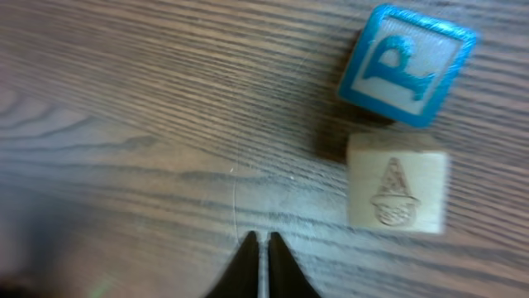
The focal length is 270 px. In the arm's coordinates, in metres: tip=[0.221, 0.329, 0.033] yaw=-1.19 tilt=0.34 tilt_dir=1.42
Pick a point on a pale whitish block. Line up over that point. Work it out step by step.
Pale whitish block: at (397, 161)
Where the gripper would land: (287, 195)
Error right in the picture ≈ 0.042 m
Error up in the picture ≈ 0.030 m
Picture right, in the arm's axes = (cos(yaw), sin(yaw)) = (cos(-1.19), sin(-1.19)) = (0.372, -0.928)
Picture up, in the arm's axes = (-sin(yaw), cos(yaw)) = (0.928, 0.372)
Move = error right × picture right + error up × picture up = 0.042 × (0.372, -0.928) + 0.030 × (0.928, 0.372) = (0.043, -0.028) m
Target = tip + move = (0.221, 0.329) + (0.043, -0.028) = (0.264, 0.301) m
Distance to move = √(0.043² + (-0.028)²) = 0.051 m
Lined up before the move (within 0.02 m)? 0.051 ≥ 0.02, so no
